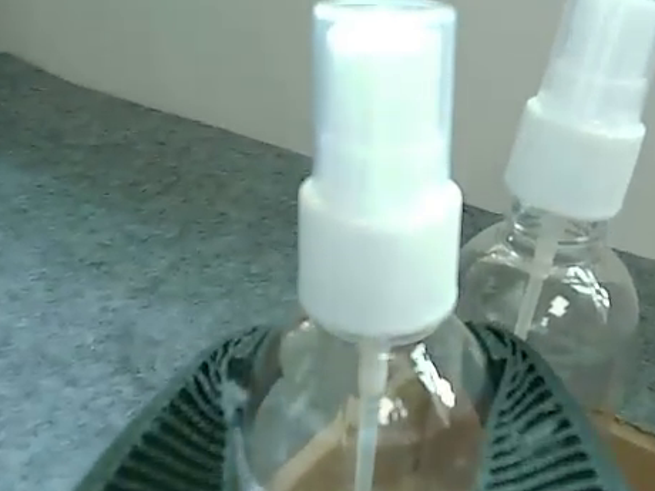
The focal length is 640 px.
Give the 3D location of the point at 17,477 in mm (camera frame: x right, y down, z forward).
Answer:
(-89, 67, 200)

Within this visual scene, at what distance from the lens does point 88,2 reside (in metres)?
0.472

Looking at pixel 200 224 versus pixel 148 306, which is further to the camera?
pixel 200 224

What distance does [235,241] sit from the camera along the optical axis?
0.312 meters

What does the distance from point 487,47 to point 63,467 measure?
0.248 meters

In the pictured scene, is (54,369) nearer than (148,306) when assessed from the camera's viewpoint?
Yes

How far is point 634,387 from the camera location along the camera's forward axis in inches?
8.87

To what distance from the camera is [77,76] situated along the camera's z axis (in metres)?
0.515

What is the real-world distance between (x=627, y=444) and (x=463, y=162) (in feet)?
0.679

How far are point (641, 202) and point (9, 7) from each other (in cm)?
49.7

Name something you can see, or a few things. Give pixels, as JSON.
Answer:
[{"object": "capped bottle", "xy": [378, 242]}]

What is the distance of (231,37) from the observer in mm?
404

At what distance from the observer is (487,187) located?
13.26 inches

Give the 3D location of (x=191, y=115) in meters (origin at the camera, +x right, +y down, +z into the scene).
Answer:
(-0.094, -0.090, 0.455)

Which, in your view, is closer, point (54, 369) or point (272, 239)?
point (54, 369)

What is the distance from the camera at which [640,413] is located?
0.214 m

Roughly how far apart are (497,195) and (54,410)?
22.6 cm

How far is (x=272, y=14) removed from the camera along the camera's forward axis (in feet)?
1.240
